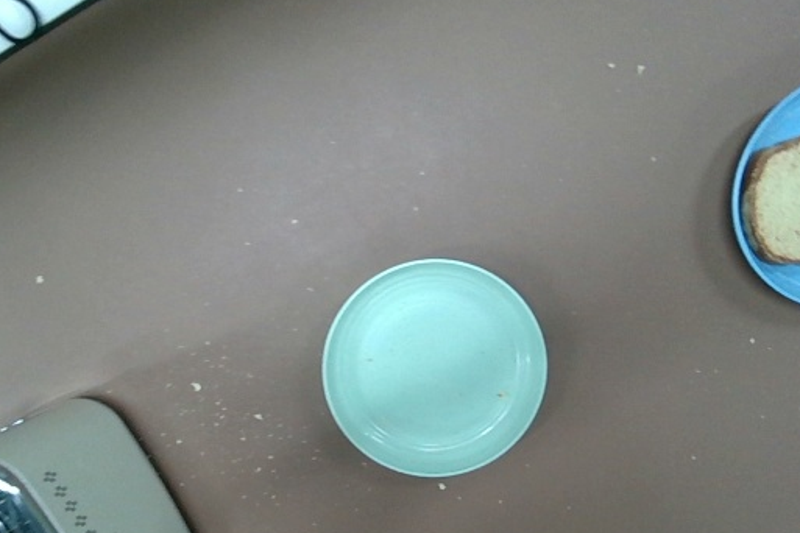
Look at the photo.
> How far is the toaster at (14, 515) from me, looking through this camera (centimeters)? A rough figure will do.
41 centimeters
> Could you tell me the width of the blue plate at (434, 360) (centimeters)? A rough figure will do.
20 centimeters
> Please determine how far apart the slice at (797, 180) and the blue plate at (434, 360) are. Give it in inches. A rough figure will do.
13 inches
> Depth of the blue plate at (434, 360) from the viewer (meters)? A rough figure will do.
0.55 meters
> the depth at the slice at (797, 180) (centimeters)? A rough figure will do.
50 centimeters
